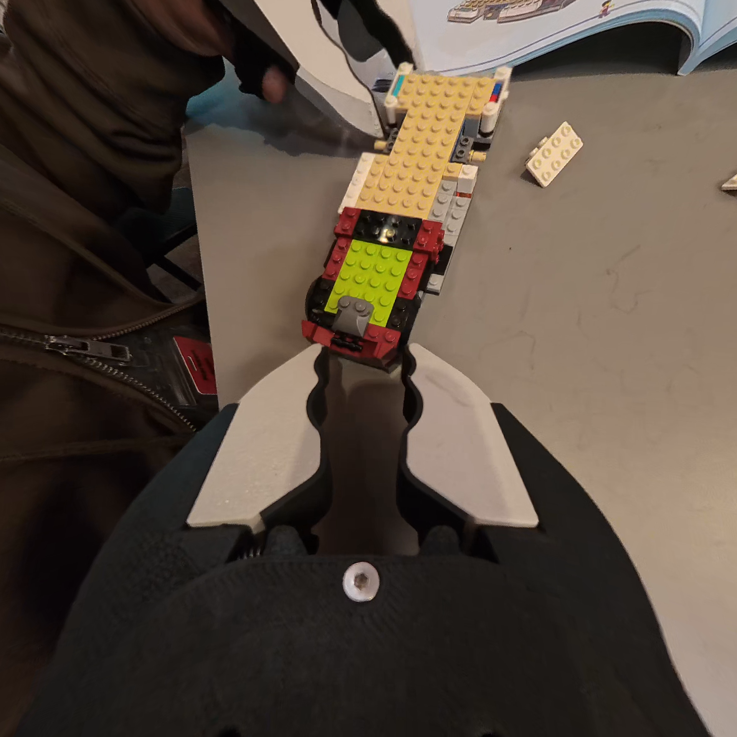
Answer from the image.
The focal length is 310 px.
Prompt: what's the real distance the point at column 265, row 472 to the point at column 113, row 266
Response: 23.2 centimeters

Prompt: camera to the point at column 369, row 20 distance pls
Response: 17.5 centimeters

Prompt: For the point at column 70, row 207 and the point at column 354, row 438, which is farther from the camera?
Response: the point at column 70, row 207

